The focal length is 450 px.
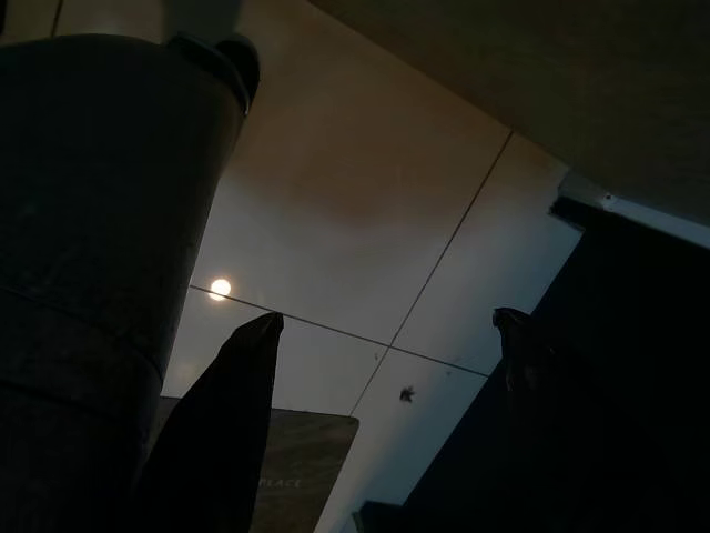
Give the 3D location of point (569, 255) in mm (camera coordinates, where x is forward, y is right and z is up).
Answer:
(863, 412, -9)

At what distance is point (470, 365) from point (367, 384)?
0.22 m

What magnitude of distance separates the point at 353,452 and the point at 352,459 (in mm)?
18

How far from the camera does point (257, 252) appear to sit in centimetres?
67.6

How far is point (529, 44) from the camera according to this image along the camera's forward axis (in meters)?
0.29

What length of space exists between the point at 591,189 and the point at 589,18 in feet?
1.88

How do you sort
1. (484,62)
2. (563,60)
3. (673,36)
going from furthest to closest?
(484,62), (563,60), (673,36)

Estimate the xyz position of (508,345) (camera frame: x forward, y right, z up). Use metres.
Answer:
(0.104, 0.036, -0.022)

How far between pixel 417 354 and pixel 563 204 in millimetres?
379

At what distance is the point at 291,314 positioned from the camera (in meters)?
0.73

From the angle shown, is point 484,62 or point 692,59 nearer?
point 692,59

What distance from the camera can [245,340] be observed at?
0.312ft

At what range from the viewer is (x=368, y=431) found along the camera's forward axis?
2.917 feet

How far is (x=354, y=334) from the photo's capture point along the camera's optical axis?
787 millimetres

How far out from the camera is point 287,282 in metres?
0.71

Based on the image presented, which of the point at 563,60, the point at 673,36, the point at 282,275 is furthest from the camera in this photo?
the point at 282,275

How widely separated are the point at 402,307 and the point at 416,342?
89 mm

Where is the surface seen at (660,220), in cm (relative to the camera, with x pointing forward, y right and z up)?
(62.8, 42.9, 4.2)

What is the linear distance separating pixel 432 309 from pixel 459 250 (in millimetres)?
120

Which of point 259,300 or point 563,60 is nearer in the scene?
point 563,60

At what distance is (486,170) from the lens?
0.73m

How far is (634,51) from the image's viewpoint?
231mm
